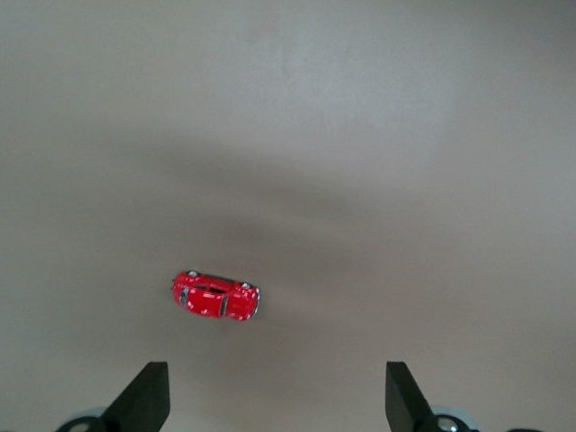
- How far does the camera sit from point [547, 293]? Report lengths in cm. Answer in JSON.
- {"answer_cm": 40}
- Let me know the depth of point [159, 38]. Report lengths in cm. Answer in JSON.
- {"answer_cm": 35}
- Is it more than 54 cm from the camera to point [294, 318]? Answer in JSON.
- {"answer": false}
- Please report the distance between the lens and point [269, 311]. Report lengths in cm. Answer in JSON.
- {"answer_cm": 41}
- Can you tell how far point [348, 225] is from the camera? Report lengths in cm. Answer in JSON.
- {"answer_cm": 39}
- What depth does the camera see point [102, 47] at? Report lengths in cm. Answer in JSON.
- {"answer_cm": 35}
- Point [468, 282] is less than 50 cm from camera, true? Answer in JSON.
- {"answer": true}
